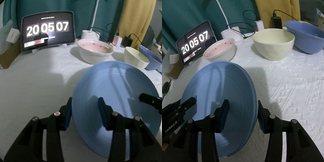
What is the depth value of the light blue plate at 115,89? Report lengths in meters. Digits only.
0.142

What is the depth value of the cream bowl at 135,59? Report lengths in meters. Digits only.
0.200

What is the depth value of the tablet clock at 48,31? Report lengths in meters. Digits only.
0.248

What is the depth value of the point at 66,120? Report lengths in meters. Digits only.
0.075

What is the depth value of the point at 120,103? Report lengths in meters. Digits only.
0.125

